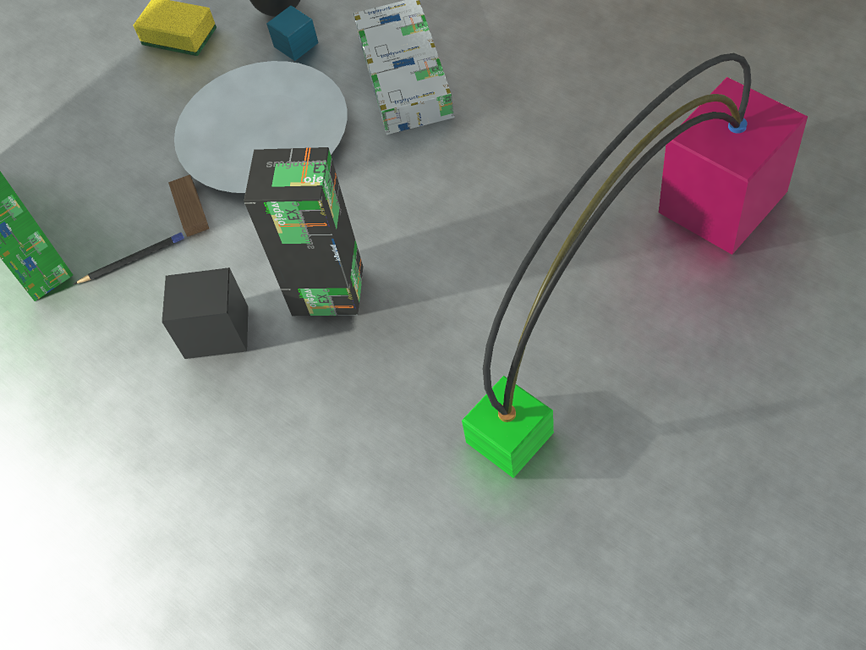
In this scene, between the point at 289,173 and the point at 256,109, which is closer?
the point at 289,173

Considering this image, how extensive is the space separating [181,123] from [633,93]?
554 millimetres

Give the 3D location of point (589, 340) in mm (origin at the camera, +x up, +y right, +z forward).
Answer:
(-16, 161, 1082)

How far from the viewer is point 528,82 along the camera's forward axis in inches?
50.62

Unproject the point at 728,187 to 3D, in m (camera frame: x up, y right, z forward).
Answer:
(0.137, 0.294, 1.042)

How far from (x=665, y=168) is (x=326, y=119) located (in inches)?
16.70

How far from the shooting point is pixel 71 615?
98.7 centimetres

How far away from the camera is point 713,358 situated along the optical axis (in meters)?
1.055

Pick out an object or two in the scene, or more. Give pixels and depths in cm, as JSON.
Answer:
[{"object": "plate", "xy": [256, 119], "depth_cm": 129.8}, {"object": "sponge", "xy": [175, 26], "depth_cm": 136.0}]

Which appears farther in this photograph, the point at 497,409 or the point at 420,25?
the point at 420,25

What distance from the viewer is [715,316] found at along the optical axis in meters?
1.081

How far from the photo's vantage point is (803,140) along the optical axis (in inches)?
46.84

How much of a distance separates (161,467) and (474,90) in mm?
588

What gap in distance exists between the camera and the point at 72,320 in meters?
1.171

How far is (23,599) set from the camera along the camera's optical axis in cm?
100.1

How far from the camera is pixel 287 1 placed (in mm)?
1357

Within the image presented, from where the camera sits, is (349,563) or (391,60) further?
(391,60)

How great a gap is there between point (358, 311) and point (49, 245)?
0.350 m
